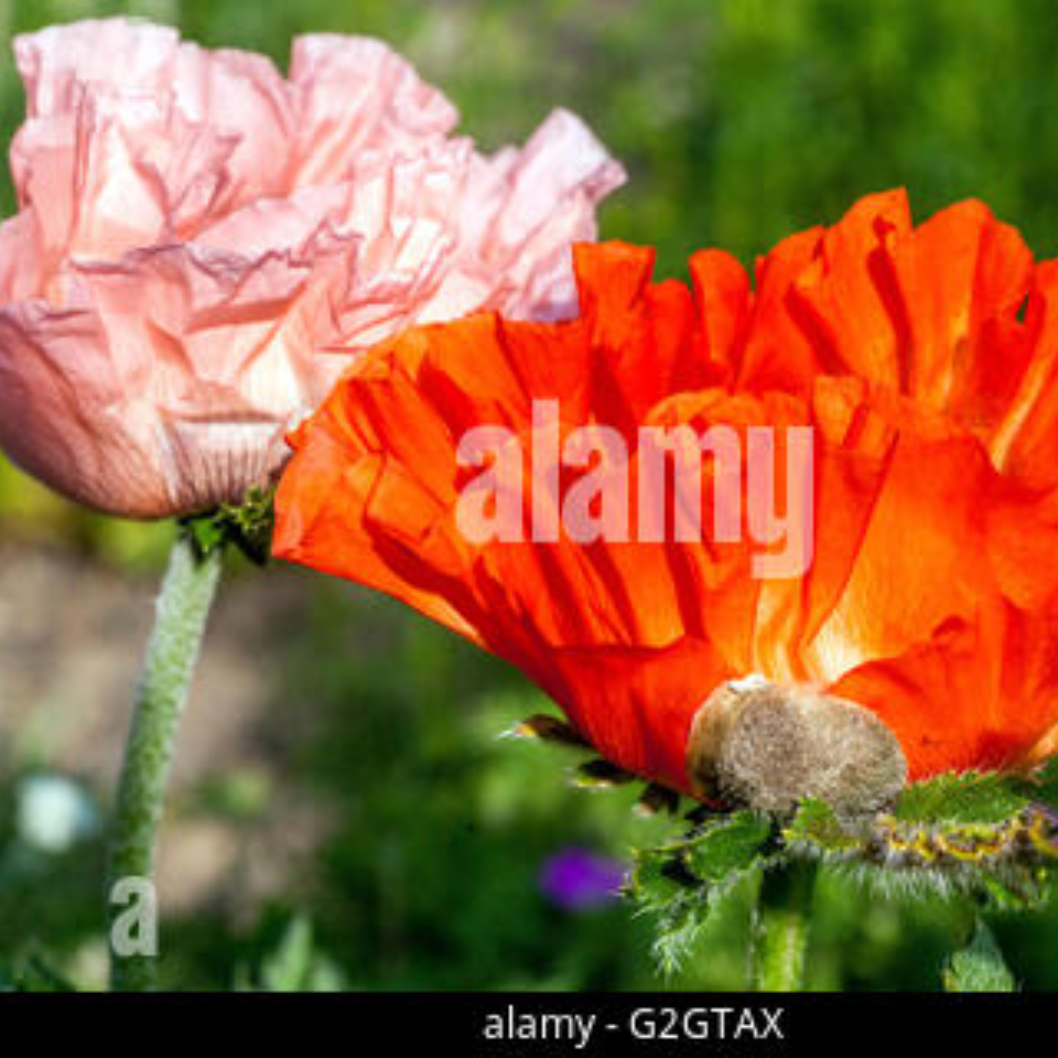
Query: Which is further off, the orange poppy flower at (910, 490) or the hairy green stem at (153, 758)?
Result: the hairy green stem
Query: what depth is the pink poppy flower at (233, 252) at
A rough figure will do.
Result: 37 cm
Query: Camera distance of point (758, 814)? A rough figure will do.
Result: 34 cm
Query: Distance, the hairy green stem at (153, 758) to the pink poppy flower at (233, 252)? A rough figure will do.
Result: 8 cm
